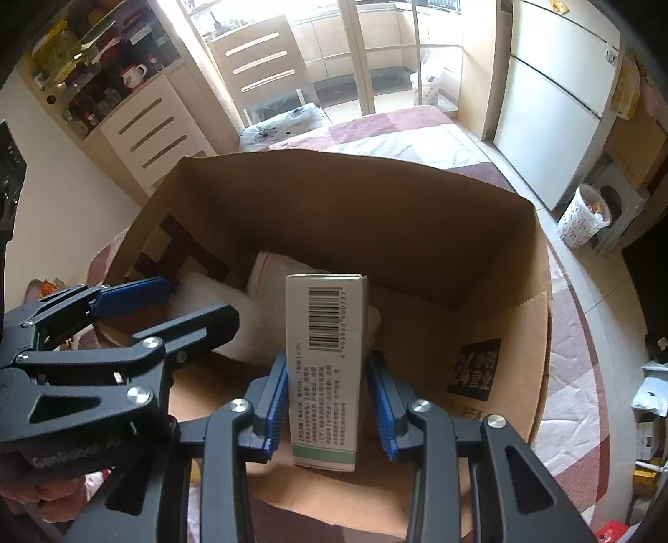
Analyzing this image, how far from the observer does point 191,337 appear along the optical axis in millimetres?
91

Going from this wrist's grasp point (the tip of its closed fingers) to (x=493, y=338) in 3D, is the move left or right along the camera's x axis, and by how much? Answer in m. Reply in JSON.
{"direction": "right", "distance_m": 0.077}

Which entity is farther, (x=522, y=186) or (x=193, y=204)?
(x=522, y=186)

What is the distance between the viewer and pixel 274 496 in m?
0.077

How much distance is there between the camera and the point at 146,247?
15.1 centimetres

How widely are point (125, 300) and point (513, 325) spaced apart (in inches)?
8.03

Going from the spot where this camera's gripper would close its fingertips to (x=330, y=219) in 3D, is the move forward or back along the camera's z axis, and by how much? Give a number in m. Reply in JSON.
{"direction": "forward", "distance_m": 0.034}

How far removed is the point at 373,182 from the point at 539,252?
8.3cm

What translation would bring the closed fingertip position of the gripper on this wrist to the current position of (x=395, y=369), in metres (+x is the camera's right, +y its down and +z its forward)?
(0.059, 0.036, 0.088)

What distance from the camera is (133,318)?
5.93 inches

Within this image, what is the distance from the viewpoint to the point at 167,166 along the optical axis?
0.853m

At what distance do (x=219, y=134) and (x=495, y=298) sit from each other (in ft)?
3.825

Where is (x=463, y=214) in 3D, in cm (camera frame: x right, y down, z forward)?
(6.6, -3.6, 11.0)

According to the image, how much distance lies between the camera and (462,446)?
0.209ft

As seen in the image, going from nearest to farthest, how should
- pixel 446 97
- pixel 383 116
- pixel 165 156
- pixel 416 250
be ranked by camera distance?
pixel 416 250, pixel 383 116, pixel 165 156, pixel 446 97

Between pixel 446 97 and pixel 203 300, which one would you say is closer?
pixel 203 300

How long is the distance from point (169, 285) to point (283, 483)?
141 mm

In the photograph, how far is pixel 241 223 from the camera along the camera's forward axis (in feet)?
0.695

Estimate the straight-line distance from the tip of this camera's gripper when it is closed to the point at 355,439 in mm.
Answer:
44

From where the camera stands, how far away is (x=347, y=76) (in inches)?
50.46

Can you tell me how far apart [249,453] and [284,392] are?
33 mm

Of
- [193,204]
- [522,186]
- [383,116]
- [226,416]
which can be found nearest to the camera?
[226,416]

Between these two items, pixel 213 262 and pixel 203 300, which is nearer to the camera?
pixel 203 300

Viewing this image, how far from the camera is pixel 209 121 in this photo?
819 millimetres

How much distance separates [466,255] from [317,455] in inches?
5.32

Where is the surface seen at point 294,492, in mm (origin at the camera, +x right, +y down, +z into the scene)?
(-14, 87, 83)

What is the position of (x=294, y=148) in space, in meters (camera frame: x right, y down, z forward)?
(-0.017, -0.071, 0.116)
